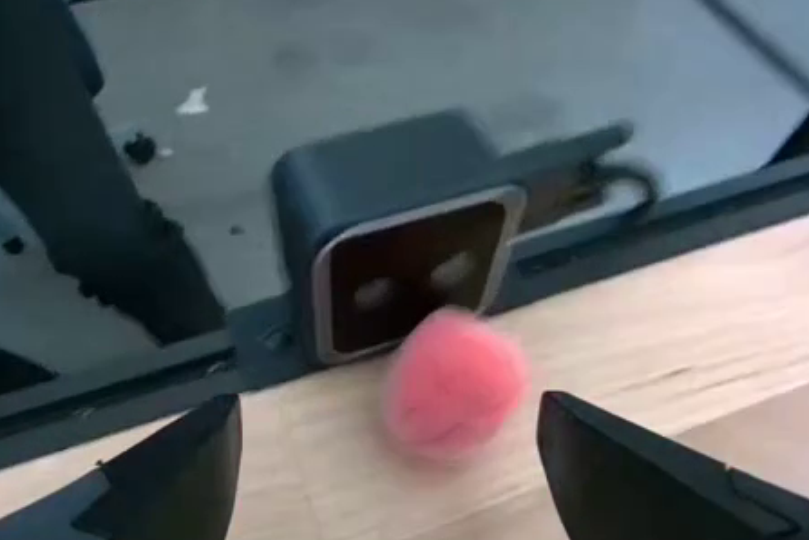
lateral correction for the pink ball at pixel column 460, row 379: right
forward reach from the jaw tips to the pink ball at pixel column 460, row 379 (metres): 0.013
